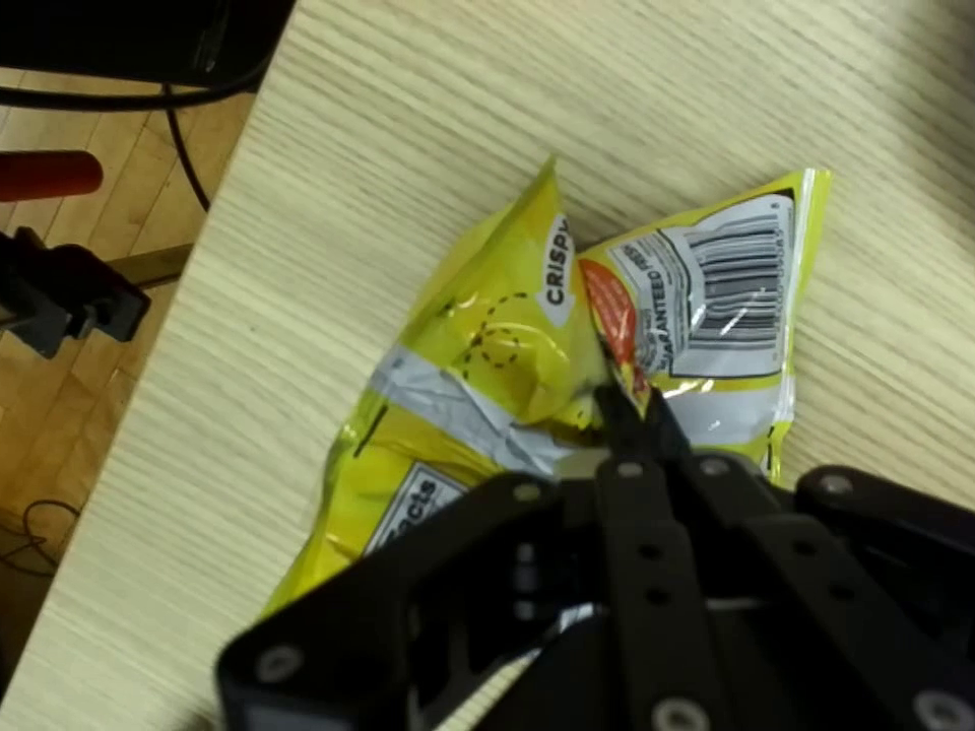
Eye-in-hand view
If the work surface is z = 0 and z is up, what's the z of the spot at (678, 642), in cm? It's 13.9 cm up.
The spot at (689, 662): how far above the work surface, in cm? It's 14.2 cm up.
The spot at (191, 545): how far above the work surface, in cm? Its height is 0.0 cm.
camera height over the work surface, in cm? The camera is at 20.9 cm.
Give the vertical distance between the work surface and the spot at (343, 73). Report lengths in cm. Its height is 0.0 cm.
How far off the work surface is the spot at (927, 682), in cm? Its height is 14.2 cm.
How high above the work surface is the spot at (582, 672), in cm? Its height is 13.8 cm.
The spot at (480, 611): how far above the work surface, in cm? It's 11.3 cm up.
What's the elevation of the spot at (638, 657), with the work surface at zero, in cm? It's 14.2 cm up.
